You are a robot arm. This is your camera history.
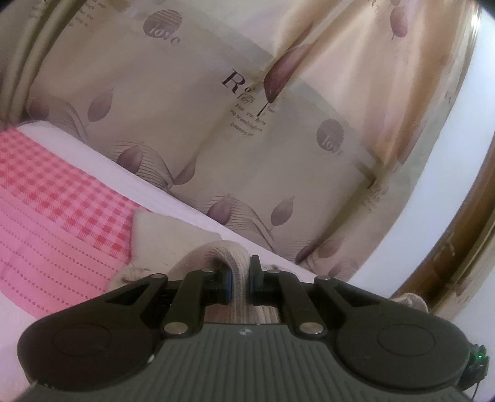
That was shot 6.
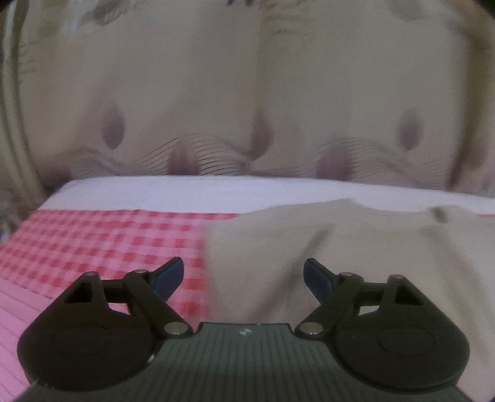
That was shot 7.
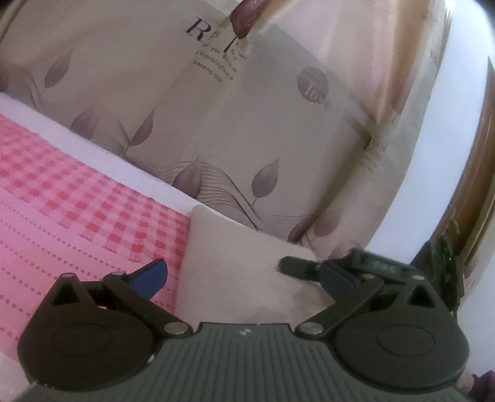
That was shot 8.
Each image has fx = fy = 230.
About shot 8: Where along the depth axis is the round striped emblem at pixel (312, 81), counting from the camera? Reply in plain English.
I'd say 421 millimetres.
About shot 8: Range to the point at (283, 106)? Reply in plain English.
It's about 432 millimetres away.
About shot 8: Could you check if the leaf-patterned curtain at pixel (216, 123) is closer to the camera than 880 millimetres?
yes
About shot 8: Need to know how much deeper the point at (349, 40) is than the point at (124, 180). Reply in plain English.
Around 70 millimetres, I think.
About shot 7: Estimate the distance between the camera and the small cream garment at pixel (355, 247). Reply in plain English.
Somewhere near 224 millimetres.
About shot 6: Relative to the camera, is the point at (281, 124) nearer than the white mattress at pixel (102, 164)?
no
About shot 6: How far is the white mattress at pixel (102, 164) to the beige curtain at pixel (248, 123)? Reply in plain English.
Estimated: 319 millimetres.
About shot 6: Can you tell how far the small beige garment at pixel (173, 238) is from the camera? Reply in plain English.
Maybe 368 millimetres.
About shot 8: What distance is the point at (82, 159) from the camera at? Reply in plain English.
Close to 289 millimetres.
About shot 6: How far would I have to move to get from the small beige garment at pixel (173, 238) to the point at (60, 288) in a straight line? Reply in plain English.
Roughly 212 millimetres.
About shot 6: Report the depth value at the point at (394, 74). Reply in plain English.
The depth is 467 millimetres.
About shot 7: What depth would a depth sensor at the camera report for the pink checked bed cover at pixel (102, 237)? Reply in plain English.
Maybe 254 millimetres.
